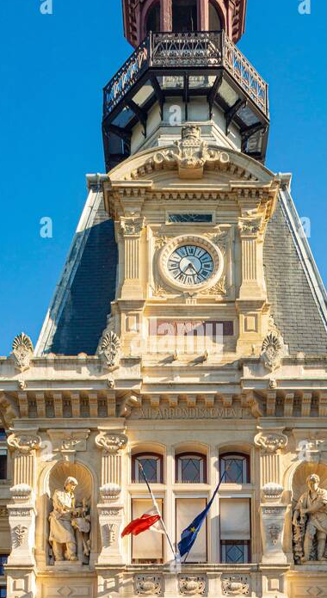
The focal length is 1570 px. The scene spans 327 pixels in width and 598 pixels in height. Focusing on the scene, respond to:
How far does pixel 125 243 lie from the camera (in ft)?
163

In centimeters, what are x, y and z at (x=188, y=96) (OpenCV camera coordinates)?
(91, -719, 5619)

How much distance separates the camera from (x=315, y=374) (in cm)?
4716

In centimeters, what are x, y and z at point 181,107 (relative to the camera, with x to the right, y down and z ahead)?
(63, -683, 5649)

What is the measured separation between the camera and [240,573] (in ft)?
148

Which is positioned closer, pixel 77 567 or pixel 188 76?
pixel 77 567

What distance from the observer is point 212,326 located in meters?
48.8

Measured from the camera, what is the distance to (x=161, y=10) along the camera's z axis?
2311 inches

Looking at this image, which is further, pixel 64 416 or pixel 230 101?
pixel 230 101

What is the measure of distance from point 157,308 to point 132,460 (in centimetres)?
496

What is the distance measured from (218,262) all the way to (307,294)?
390 cm

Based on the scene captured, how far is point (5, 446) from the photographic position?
53.9m

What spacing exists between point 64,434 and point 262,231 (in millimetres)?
9262

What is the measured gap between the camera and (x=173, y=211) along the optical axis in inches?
1973

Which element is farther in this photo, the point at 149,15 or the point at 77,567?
the point at 149,15

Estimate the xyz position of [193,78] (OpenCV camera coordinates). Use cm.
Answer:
(106, -787, 5654)

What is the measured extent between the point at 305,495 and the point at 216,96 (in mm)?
16876

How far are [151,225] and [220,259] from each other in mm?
2477

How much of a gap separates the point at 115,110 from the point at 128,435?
15.5 m

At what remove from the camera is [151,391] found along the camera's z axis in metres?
46.9

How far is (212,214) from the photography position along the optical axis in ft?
164
